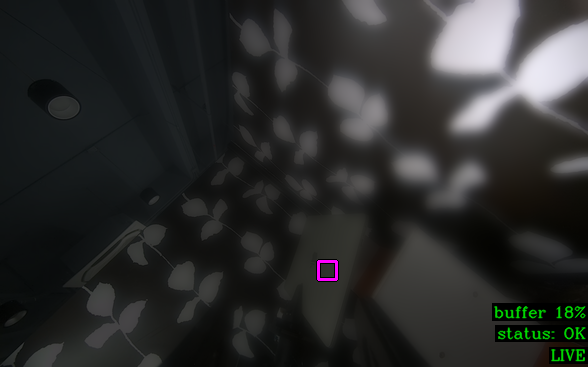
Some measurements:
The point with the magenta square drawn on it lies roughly 34.0 cm from the fingertips.
